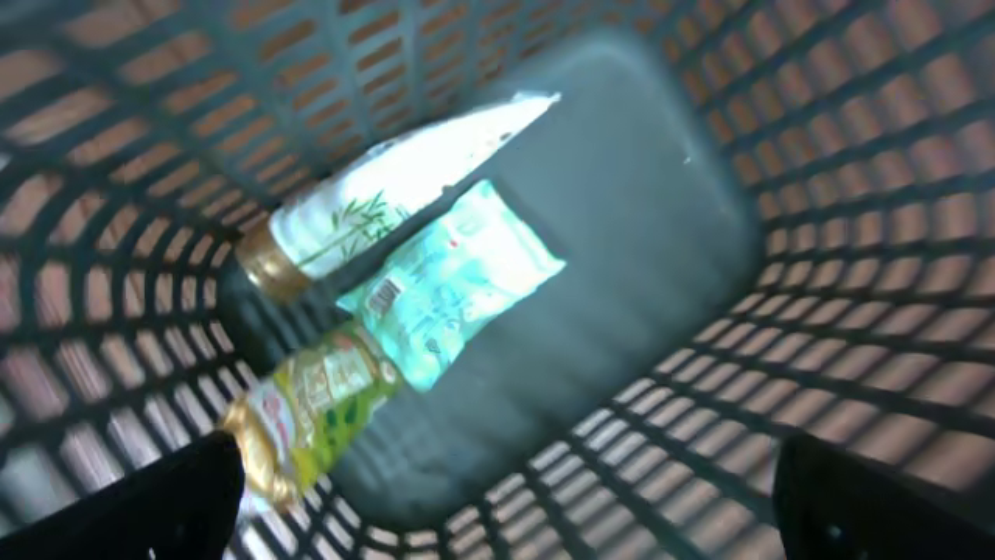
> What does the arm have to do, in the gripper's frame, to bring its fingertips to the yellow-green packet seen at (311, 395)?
left by 0.095 m / down by 0.092 m / forward by 0.133 m
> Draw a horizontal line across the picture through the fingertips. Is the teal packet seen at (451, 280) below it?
no
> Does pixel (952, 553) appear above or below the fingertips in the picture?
below
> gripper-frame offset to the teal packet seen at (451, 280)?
left by 0.031 m / down by 0.074 m / forward by 0.229 m
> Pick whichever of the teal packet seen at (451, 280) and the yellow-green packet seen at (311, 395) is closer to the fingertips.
the yellow-green packet
